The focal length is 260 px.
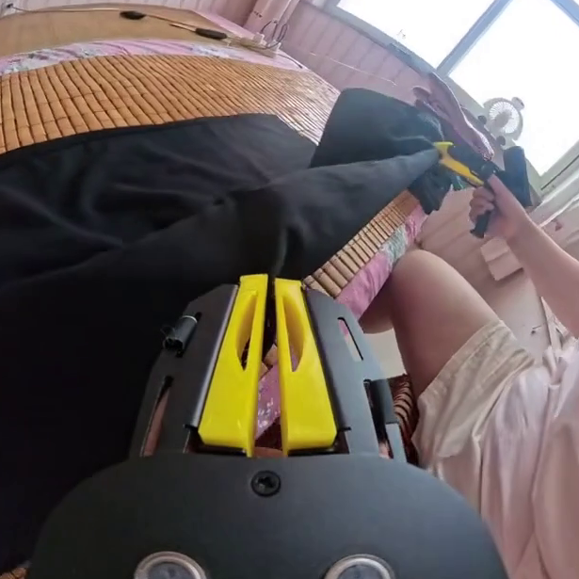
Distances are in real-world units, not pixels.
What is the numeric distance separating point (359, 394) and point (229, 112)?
698 millimetres

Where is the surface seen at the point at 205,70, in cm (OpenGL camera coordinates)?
(-26.4, 70.7, -64.7)

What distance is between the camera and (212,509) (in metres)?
0.042

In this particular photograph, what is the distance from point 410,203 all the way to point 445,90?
436mm

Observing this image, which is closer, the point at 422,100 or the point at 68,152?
the point at 68,152

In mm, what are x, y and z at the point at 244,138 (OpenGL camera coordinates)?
(-99, 335, -528)

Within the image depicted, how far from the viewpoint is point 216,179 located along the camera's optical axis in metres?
0.419

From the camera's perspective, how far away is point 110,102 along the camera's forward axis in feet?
1.271

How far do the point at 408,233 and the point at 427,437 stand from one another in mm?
558

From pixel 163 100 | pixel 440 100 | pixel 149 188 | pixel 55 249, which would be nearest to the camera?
pixel 55 249

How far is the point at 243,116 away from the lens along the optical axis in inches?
22.86

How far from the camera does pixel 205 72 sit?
63.5 centimetres

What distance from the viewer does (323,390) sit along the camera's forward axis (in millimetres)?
75

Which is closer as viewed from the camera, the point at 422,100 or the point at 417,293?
the point at 417,293

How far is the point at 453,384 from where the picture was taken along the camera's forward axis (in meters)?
0.384

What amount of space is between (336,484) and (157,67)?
919mm

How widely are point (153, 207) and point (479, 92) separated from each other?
7.646 ft

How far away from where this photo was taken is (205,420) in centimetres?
6.4

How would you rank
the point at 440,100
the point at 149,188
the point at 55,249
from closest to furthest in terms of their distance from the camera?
the point at 55,249 → the point at 149,188 → the point at 440,100

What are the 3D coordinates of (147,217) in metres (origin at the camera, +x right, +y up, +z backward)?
(-0.192, 0.097, -0.318)

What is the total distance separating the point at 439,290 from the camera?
498mm

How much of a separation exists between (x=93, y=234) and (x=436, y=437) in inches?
22.31

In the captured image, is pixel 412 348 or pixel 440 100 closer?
pixel 412 348
